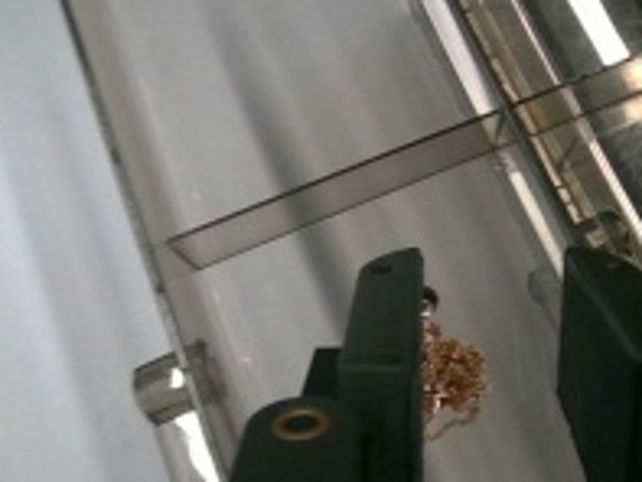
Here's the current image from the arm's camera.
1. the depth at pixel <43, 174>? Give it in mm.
From the viewpoint of this photo, pixel <43, 174> is 224 millimeters away.
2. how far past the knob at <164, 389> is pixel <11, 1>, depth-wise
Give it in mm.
The distance from the camera to pixel <11, 1> exceeds that to the knob at <164, 389> by 141 millimeters.
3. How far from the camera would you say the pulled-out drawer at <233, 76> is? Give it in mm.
The distance between the camera and the pulled-out drawer at <233, 76> comes out to 231 millimeters.
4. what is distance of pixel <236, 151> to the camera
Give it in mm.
Measured from the camera, pixel <236, 151> is 223 millimeters away.
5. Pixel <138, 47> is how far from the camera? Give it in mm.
Along the camera's viewing axis, pixel <138, 47> is 236 millimeters out.
